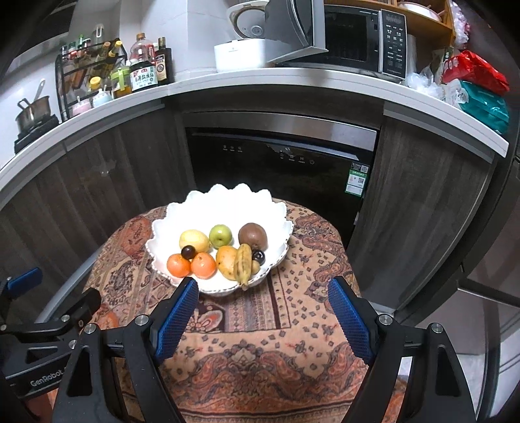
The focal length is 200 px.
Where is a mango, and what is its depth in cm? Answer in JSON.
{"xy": [227, 259], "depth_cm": 34.2}
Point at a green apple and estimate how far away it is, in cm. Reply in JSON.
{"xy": [220, 235], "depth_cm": 38.5}
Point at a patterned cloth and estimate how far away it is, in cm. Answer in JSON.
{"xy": [260, 342], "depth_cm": 26.8}
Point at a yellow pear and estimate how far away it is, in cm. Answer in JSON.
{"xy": [194, 240], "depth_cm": 36.4}
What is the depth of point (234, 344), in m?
0.266
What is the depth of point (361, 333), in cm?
6.9
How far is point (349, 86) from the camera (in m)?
0.300
